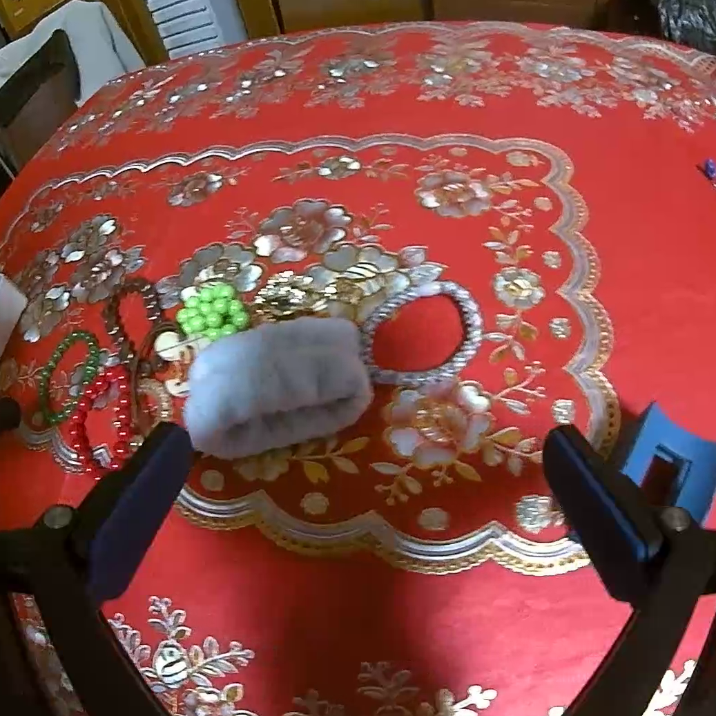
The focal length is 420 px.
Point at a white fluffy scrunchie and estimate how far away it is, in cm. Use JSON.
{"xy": [270, 386], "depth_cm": 16.5}
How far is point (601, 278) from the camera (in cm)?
20.9
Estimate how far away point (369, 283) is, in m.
0.231
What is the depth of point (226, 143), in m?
0.340
